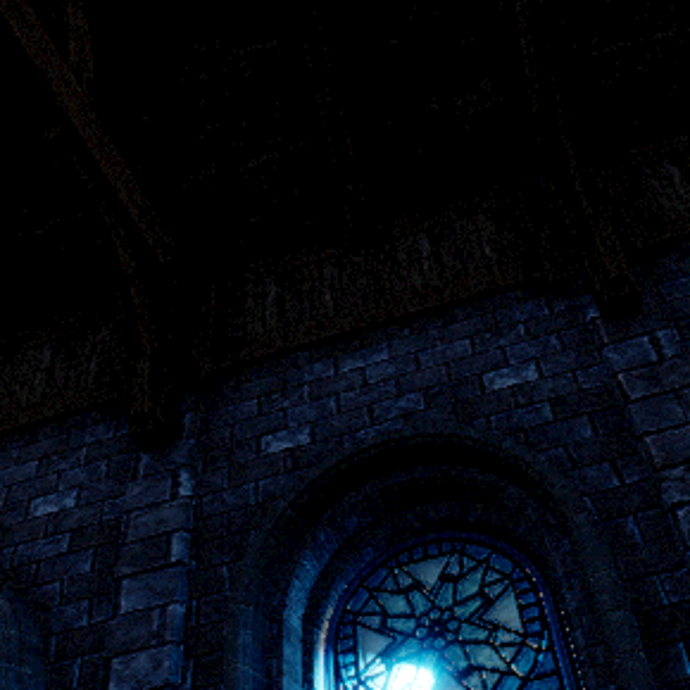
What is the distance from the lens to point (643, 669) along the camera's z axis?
2729mm

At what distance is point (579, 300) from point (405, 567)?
6.55 ft

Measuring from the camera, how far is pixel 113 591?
424 cm

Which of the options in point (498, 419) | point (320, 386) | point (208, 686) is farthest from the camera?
point (320, 386)

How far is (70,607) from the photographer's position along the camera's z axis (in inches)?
171

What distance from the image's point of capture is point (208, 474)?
477cm

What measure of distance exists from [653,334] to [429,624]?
2.11 metres

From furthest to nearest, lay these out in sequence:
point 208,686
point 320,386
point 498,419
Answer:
point 320,386 > point 498,419 > point 208,686

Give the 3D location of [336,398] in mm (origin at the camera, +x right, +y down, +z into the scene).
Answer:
(-35, 367, 4901)

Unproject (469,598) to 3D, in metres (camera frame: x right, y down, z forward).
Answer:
(0.68, 1.39, 3.95)

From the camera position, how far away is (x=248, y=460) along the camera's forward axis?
187 inches

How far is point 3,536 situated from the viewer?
4.96 m

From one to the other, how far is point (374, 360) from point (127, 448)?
1.73 meters

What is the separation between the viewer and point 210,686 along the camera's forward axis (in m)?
3.66

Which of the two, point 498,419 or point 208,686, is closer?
point 208,686

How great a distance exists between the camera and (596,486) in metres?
3.76

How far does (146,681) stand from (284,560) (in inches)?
35.4

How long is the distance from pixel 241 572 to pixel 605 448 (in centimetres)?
201

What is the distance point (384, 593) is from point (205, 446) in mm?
1545

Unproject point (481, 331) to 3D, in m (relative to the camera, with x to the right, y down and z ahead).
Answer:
(0.89, -0.06, 4.92)

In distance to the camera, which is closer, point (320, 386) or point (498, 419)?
point (498, 419)

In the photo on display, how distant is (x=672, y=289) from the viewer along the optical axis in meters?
4.64
